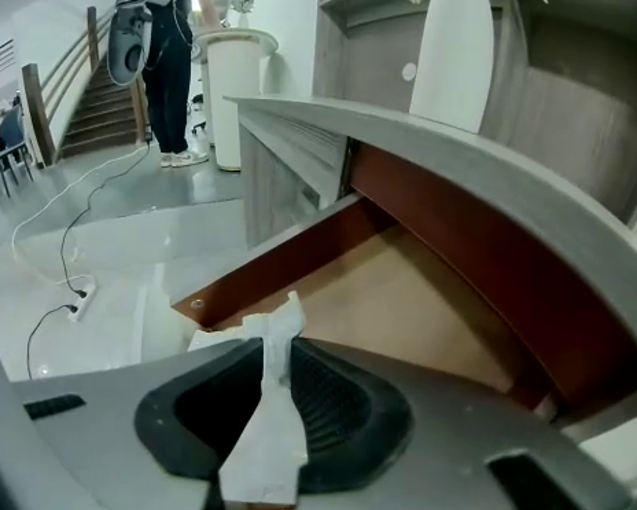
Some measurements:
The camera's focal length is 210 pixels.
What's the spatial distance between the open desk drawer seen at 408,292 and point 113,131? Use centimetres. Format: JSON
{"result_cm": 321.3}
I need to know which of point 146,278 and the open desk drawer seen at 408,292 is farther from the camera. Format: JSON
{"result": "point 146,278"}
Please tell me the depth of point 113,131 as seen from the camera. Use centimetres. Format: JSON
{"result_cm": 147.6}
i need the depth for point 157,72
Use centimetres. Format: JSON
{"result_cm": 65.5}
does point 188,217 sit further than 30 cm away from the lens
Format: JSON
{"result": true}
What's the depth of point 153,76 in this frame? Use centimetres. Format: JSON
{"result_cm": 66.6}
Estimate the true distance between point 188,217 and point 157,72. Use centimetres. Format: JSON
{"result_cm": 88.8}
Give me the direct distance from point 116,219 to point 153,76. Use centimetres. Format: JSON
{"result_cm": 85.4}
